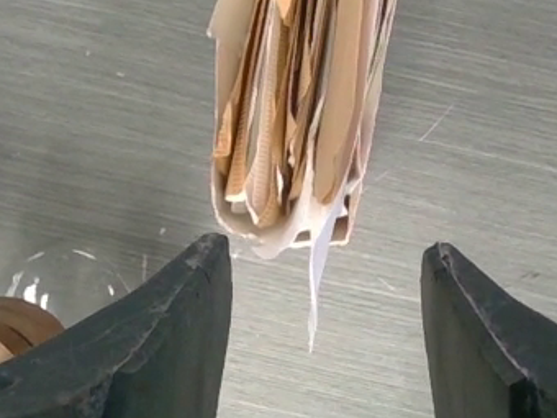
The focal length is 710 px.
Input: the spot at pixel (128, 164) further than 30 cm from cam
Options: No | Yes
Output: Yes
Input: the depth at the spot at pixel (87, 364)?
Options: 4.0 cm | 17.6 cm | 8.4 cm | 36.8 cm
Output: 8.4 cm
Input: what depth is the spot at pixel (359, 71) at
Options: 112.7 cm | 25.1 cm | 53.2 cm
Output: 25.1 cm
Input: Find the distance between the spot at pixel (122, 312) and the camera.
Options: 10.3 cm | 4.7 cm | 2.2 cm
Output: 10.3 cm
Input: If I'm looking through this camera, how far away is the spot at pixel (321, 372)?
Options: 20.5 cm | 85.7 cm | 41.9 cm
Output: 41.9 cm
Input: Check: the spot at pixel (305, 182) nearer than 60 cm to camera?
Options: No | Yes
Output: Yes
